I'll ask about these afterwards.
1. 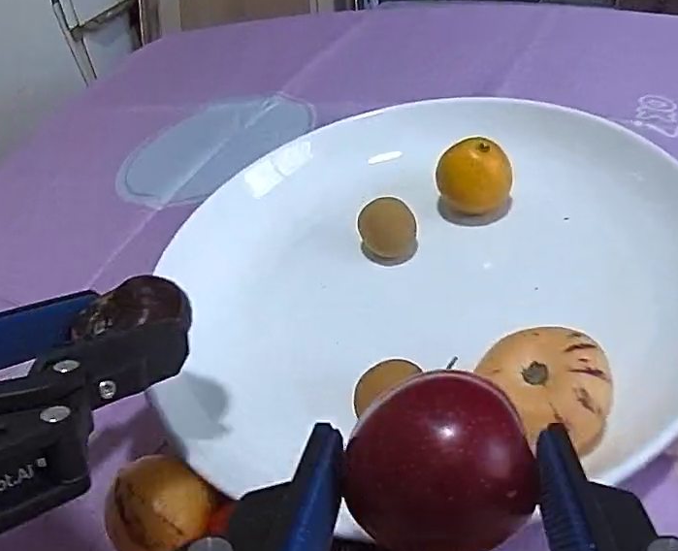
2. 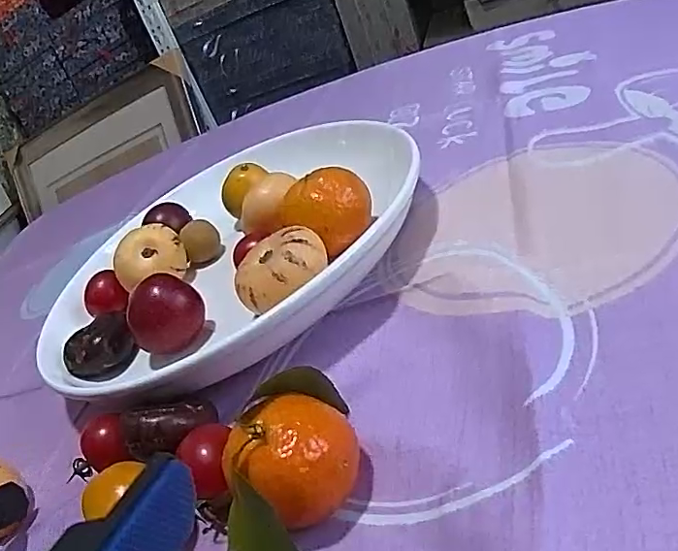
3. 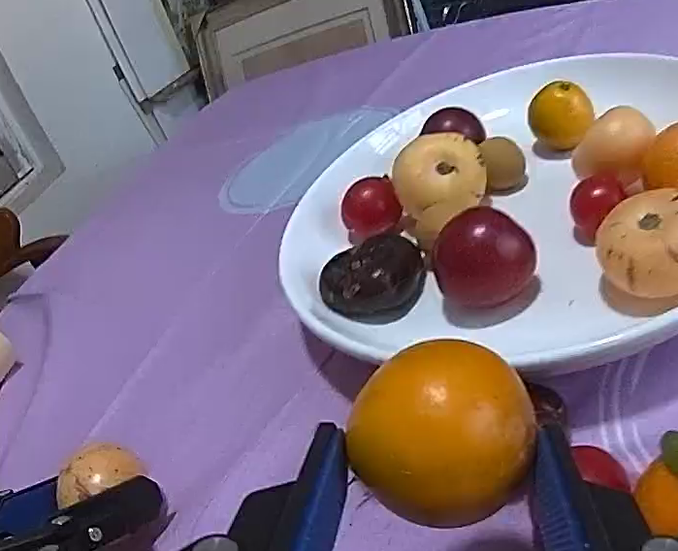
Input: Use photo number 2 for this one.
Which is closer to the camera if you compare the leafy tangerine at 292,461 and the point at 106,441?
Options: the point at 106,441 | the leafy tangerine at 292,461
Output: the leafy tangerine at 292,461
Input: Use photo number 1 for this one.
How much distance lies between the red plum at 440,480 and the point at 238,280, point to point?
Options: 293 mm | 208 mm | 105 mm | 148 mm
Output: 208 mm
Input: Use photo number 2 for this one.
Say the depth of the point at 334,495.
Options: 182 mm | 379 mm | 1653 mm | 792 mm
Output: 182 mm
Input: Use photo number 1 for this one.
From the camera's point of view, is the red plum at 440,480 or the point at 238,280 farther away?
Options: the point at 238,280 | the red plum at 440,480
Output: the point at 238,280
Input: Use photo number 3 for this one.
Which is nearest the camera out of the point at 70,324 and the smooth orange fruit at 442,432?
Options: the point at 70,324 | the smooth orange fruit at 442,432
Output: the smooth orange fruit at 442,432
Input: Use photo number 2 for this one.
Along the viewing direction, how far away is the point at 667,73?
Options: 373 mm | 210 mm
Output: 373 mm
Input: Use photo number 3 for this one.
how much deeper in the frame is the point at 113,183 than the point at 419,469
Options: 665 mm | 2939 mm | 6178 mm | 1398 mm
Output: 1398 mm
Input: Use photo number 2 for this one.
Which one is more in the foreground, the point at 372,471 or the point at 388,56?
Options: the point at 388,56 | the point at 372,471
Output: the point at 372,471
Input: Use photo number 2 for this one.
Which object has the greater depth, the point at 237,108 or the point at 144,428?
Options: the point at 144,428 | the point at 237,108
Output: the point at 237,108
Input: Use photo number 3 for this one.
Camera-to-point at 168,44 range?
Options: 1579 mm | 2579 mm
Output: 1579 mm
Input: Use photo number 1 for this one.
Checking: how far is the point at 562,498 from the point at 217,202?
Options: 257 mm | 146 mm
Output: 257 mm
